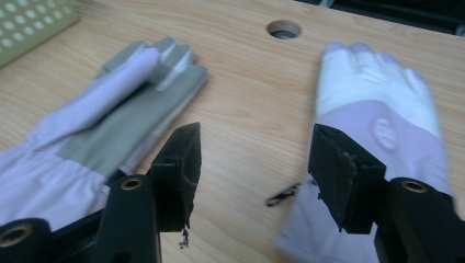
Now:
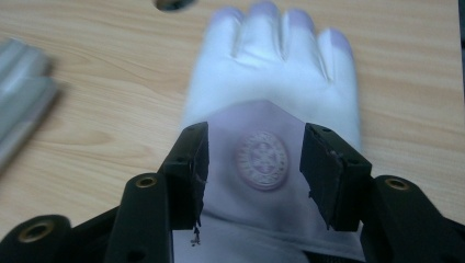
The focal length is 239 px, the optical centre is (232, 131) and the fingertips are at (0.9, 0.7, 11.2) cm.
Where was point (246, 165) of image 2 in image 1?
[377, 134]
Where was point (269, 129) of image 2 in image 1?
[387, 118]
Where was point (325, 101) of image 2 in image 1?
[417, 109]
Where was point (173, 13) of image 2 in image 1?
[282, 40]
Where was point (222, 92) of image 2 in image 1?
[352, 93]
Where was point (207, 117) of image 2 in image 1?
[342, 106]
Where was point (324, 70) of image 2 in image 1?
[414, 91]
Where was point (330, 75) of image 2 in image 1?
[418, 95]
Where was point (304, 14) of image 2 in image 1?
[391, 56]
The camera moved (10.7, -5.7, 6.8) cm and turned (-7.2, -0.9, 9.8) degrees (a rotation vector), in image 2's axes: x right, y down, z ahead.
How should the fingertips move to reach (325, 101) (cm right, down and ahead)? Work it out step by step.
Same point in image 1: (417, 109)
Lens distortion: small
Without the rotation = (417, 109) rotated by (7.2, 0.9, -9.8) degrees = (419, 45)
Shift in x = 419 - 325 = 94 px
Pixels from centre = 419 - 232 = 187 px
Depth = (focal length × move right - pixels from centre × move ahead) / shift = (239 × 10.7 - 187 × 6.8) / 94 = (2557.3 - 1271.6) / 94 = 1285.7 / 94 = 13.7 cm
Right of the camera = (x - centre x) × depth / focal length = (325 - 232) × 13.7 / 239 = 5.3 cm
Down from the camera = (y - centre y) × depth / focal length = (101 - 131) × 13.7 / 239 = -1.7 cm
Offset = (right, down, depth) - fingertips = (5.3, -1.7, 13.7) - (0.9, 0.7, 11.2) = (4.4, -2.4, 2.5) cm
If I closed now, would that point be between the fingertips? no
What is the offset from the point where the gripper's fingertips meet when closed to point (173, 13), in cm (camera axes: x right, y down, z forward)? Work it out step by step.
Same point in image 1: (282, 40)
Lens distortion: small
Without the rotation = (282, 40) rotated by (7.2, 0.9, -9.8) degrees = (269, -5)
Shift in x = 269 - 173 = 96 px
Pixels from centre = 269 - 232 = 37 px
Depth = (focal length × move right - pixels from centre × move ahead) / shift = (239 × 10.7 - 37 × 6.8) / 96 = (2557.3 - 251.6) / 96 = 2305.7 / 96 = 24.0 cm
Right of the camera = (x - centre x) × depth / focal length = (173 - 232) × 24.0 / 239 = -5.9 cm
Down from the camera = (y - centre y) × depth / focal length = (13 - 131) × 24.0 / 239 = -11.8 cm
Offset = (right, down, depth) - fingertips = (-5.9, -11.8, 24.0) - (0.9, 0.7, 11.2) = (-6.8, -12.5, 12.8) cm
If I closed now, would that point be between the fingertips? no
